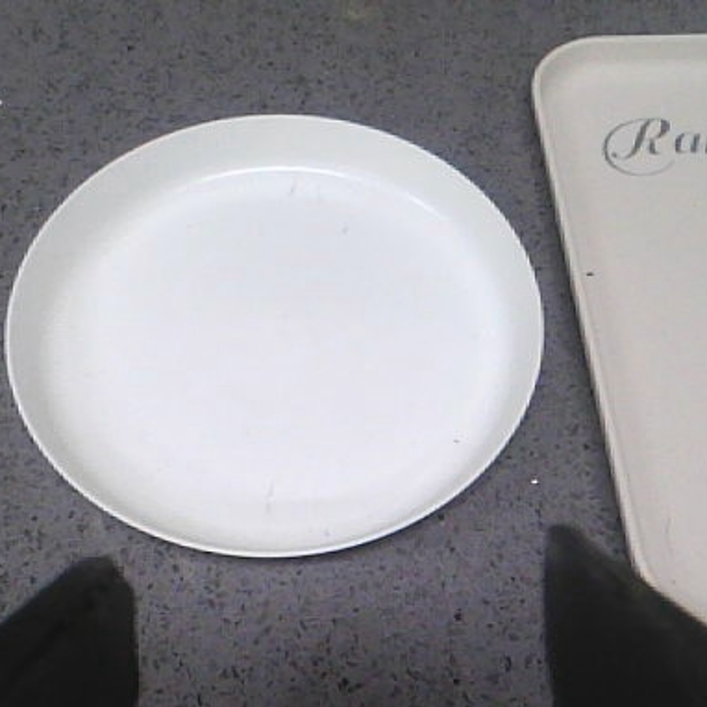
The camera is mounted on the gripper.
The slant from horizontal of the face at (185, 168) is 39 degrees.
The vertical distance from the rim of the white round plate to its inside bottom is 0.7 inches.
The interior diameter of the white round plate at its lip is 6.9 inches.
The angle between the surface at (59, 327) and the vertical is 55 degrees.
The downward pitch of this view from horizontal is 56 degrees.
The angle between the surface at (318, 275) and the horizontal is 2 degrees.
